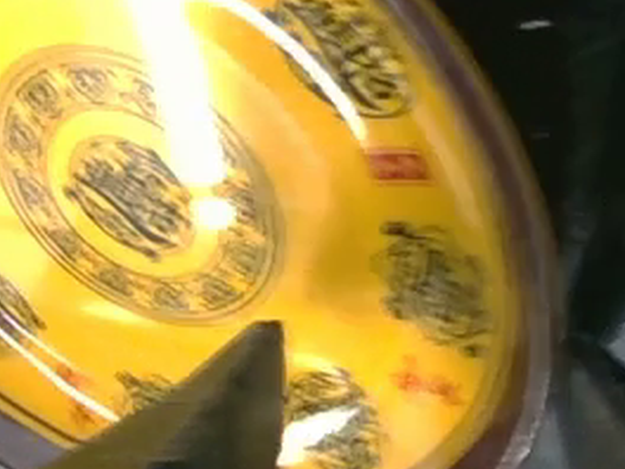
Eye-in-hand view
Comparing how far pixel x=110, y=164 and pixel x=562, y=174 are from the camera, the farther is pixel x=110, y=164.
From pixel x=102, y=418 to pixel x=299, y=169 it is 82 millimetres.
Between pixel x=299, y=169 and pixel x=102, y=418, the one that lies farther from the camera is pixel x=102, y=418.
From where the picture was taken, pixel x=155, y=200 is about 153 millimetres away.
